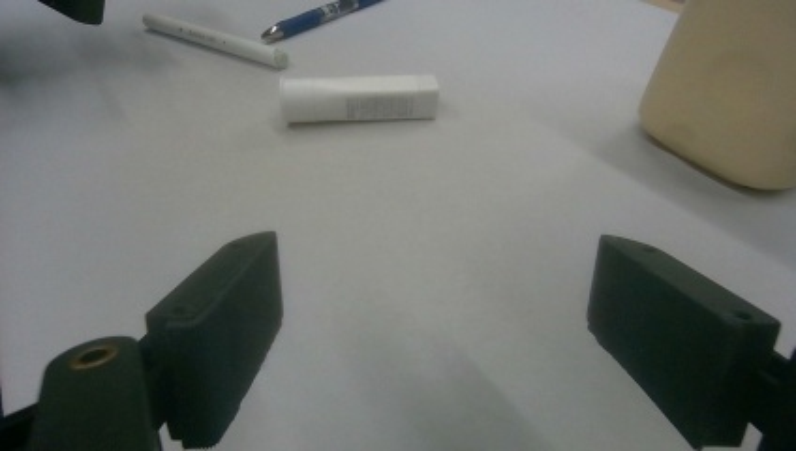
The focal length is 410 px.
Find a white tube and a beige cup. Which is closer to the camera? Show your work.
White tube: at (361, 96), depth ≈ 23.0 cm
Beige cup: at (729, 93), depth ≈ 18.2 cm
Depths: 18.2 < 23.0
Closer to the camera: beige cup
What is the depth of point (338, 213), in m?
0.19
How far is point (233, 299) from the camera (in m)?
0.07
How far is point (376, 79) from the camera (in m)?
0.23
